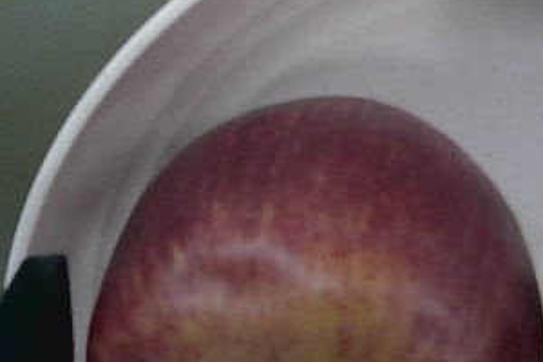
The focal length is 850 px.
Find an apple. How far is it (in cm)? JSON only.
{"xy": [315, 328], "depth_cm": 10.8}
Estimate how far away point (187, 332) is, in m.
0.111
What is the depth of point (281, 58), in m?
0.158
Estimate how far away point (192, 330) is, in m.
0.111
